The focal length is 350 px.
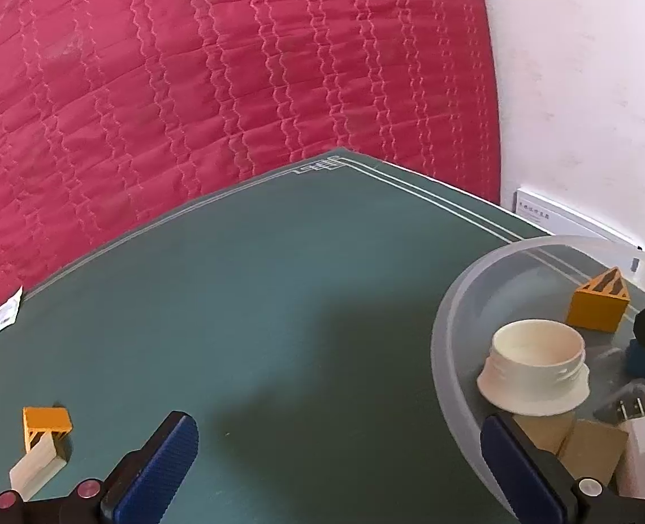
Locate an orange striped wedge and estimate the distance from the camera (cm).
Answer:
(597, 303), 16.8 cm

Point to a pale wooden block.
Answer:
[35,472]

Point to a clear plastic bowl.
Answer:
(458, 311)

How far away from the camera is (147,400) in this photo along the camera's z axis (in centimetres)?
21.1

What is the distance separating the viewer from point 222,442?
17.3 centimetres

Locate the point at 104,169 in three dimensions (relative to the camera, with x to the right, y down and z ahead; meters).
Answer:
(-0.369, -0.170, 0.495)

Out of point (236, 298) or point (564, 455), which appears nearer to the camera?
point (564, 455)

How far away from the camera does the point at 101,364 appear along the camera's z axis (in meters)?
0.254

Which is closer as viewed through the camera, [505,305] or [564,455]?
[564,455]

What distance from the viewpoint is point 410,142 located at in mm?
721

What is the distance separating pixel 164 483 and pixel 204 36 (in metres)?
0.623

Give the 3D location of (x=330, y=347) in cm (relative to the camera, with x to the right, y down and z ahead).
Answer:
(0.5, 5.6, 22.2)

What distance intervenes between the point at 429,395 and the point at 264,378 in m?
0.103

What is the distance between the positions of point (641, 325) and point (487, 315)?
99mm

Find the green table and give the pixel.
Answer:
(255,311)

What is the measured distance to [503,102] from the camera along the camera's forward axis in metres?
0.789

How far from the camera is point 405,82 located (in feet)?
2.175

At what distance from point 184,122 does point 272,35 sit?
0.218m

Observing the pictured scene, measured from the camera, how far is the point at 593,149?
599mm

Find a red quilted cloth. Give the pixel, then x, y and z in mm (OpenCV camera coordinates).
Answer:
(170, 85), at (-254, -303, 492)

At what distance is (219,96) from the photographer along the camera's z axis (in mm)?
539

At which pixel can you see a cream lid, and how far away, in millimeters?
(537, 368), 129 millimeters

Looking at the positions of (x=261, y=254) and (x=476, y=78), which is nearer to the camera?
(x=261, y=254)
